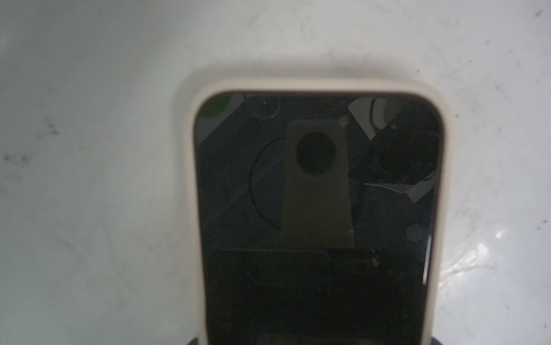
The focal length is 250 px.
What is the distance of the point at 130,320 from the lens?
3.45 inches

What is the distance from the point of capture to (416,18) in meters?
0.068

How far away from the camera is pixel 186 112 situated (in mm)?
78

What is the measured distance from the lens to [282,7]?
0.072 m

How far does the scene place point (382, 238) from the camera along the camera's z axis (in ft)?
0.230

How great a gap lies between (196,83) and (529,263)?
0.383 ft

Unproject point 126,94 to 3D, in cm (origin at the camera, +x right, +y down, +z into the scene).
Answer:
(-4.2, -2.0, 8.0)

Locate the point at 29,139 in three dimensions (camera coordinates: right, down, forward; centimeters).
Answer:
(-7.1, -0.8, 8.4)

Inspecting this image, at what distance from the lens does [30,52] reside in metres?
0.080

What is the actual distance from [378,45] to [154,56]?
62mm

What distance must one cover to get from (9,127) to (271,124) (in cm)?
7.7

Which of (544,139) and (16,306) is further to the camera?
(16,306)

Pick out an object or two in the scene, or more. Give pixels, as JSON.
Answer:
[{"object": "phone", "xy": [318, 219]}]

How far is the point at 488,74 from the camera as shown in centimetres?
6.7

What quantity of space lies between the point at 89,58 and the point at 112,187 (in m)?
0.034

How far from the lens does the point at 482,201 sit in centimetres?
7.0
